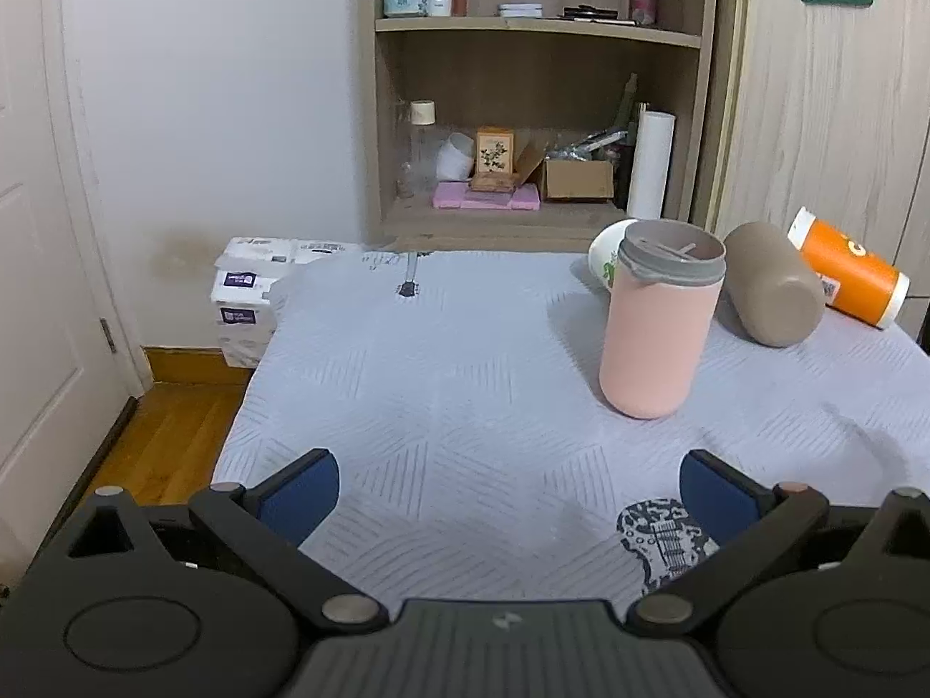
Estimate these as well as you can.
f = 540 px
If you walked around to the far side and faced the camera, would the pink cup @ (669, 263) be on your right or left relative to the orange cup @ (864, 286)?
Right.

If a robot used the pink cup @ (669, 263)'s position as its estimate of where the orange cup @ (864, 286) is, which way would that estimate be off in the image, right or left?
Left.

If the camera focused exactly on the pink cup @ (669, 263), would the orange cup @ (864, 286) be blurred because it lies behind the focus or in front of the focus?
Behind the focus.

